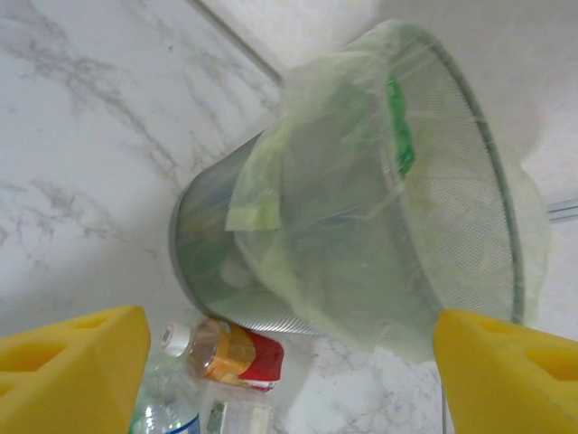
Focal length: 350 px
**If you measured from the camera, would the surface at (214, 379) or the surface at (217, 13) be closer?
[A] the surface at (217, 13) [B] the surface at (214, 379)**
[B] the surface at (214, 379)

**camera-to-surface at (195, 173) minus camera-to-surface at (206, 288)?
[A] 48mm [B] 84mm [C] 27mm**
[B] 84mm

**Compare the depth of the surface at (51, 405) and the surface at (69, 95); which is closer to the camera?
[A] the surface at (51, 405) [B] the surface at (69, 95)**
[A] the surface at (51, 405)

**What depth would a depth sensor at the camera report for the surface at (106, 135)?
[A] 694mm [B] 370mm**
[B] 370mm

